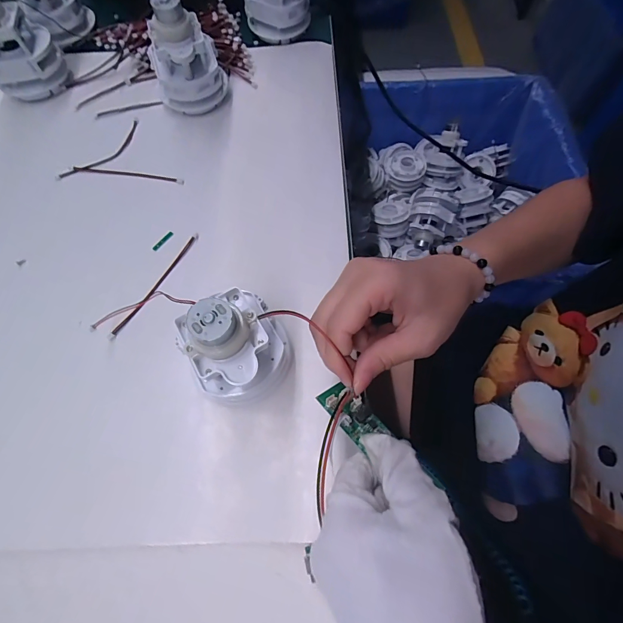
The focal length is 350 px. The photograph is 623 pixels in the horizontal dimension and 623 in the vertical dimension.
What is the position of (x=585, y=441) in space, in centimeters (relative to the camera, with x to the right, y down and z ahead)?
(21.2, 10.0, 26.8)

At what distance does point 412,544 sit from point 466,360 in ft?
0.888

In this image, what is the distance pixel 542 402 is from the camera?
31.6 centimetres

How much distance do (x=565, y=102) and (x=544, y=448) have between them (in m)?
1.772

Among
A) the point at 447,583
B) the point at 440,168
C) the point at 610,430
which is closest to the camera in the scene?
the point at 447,583

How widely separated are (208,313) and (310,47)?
1.191 ft

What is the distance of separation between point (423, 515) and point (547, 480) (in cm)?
22.4

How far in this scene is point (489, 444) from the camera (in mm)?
327

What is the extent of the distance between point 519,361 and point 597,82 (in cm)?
171.9

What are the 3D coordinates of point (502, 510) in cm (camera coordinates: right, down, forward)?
(16.9, 17.5, 30.7)

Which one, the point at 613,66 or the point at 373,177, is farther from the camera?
the point at 613,66

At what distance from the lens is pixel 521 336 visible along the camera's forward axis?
0.344 m

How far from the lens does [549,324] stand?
31.2 centimetres

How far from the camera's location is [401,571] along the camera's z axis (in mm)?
136

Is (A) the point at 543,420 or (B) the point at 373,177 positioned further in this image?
(B) the point at 373,177

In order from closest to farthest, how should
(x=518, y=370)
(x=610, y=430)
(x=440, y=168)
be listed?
(x=610, y=430) → (x=518, y=370) → (x=440, y=168)

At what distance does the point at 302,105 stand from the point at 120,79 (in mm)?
198

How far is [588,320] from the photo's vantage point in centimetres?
28.5

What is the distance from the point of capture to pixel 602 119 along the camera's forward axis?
4.778ft

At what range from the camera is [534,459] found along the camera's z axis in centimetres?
30.7

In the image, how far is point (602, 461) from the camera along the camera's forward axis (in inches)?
9.61

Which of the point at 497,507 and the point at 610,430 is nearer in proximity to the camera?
the point at 610,430

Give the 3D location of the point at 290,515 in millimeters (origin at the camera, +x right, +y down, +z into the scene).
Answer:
(-13, 124, 212)
